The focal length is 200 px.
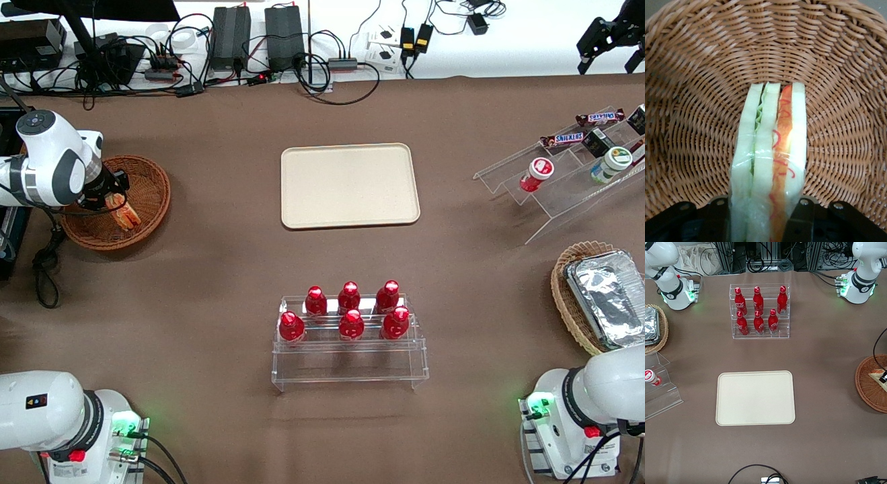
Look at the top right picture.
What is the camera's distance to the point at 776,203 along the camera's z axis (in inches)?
4.54

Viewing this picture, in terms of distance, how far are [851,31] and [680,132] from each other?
0.187 metres

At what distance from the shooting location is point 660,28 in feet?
0.517

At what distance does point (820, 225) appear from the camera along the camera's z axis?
102 millimetres

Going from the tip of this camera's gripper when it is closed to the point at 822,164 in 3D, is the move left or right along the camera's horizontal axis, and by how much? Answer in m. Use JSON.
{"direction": "right", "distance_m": 0.058}

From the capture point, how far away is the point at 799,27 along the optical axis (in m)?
0.177

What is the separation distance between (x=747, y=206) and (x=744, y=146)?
0.037m

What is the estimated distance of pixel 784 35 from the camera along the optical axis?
0.615 feet

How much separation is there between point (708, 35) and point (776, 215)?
15.8cm

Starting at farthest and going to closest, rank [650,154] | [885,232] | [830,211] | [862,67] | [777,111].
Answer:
[650,154], [862,67], [777,111], [830,211], [885,232]

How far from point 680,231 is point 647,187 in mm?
129

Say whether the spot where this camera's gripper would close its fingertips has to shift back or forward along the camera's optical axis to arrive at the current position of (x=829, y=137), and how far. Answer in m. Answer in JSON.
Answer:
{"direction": "forward", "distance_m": 0.033}

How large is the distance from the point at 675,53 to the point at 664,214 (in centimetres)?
13.2

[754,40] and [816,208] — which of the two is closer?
[816,208]

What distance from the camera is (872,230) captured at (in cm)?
9.5

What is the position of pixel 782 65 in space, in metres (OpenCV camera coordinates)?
(0.017, -0.055, 0.196)

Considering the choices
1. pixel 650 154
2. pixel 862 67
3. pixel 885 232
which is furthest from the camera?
pixel 650 154

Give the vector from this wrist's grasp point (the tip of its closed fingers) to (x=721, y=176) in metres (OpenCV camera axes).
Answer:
(-0.047, 0.003, 0.043)

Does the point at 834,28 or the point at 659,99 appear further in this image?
the point at 659,99

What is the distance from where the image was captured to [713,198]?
0.124 metres

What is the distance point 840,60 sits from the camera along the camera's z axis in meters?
0.187

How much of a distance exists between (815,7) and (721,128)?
13.9cm

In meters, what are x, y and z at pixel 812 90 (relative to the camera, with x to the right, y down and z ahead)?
(0.047, -0.031, 0.193)

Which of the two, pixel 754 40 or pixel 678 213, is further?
pixel 754 40

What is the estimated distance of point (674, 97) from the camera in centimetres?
20.4

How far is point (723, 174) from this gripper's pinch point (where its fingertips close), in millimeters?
60

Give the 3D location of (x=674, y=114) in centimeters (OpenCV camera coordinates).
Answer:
(-9.2, -0.6, 20.6)
